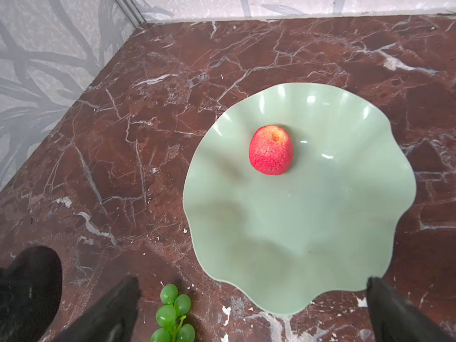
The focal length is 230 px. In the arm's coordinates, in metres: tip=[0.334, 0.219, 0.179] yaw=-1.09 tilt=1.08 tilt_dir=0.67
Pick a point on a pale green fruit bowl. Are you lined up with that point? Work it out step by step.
Pale green fruit bowl: pixel (284, 226)
Where the gripper would land if lowered vertically: (293, 300)
Error right in the picture ≈ -0.011 m
Error up in the picture ≈ 0.071 m
Picture right, in the arm's axes = (cos(yaw), sin(yaw)) = (cos(-1.09), sin(-1.09)) = (0.462, -0.887)
Picture up, in the arm's axes = (-sin(yaw), cos(yaw)) = (0.887, 0.462)
Move = error right × picture right + error up × picture up = -0.011 × (0.462, -0.887) + 0.071 × (0.887, 0.462) = (0.058, 0.043) m
Target = tip + move = (0.334, 0.219) + (0.058, 0.043) = (0.392, 0.262) m
Distance to move = √(0.058² + 0.043²) = 0.072 m
Lined up (within 0.02 m)? 0.072 ≥ 0.02, so no
